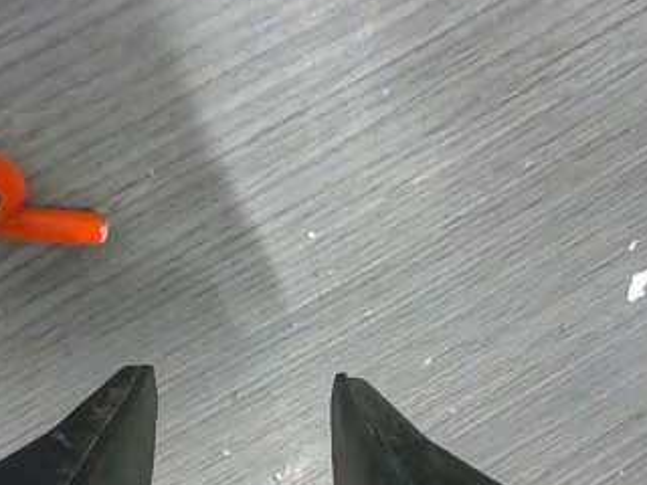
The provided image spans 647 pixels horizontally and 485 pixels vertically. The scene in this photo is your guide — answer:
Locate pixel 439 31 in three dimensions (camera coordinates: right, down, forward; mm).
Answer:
(23, -42, 163)

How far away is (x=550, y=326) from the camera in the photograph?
0.207 meters

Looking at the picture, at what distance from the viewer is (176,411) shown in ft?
0.565

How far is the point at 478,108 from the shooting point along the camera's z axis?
174 millimetres

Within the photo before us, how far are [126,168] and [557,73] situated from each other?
95 mm

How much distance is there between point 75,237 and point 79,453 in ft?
0.184

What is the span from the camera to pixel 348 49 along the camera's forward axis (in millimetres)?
157

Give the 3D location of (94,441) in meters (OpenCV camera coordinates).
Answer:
(-0.030, 0.026, 0.100)

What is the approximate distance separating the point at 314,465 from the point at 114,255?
77 millimetres

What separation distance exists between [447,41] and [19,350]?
10.6 cm

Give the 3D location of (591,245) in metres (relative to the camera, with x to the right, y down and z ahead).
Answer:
(0.065, 0.001, 0.202)

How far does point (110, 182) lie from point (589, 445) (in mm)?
160

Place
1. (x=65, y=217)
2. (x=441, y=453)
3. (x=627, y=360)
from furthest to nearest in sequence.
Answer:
(x=627, y=360)
(x=65, y=217)
(x=441, y=453)

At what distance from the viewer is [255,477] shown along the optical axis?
0.188 meters

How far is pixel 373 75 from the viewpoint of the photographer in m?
0.161

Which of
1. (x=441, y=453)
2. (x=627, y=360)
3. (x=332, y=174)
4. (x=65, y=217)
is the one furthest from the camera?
(x=627, y=360)

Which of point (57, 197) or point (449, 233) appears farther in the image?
point (449, 233)

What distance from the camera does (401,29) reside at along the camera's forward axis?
16.0 cm

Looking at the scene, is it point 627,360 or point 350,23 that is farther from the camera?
point 627,360

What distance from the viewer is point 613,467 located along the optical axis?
0.240 meters

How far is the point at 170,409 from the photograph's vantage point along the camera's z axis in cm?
17.2

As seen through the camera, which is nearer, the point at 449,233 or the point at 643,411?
the point at 449,233

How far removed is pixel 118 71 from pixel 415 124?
0.205 feet
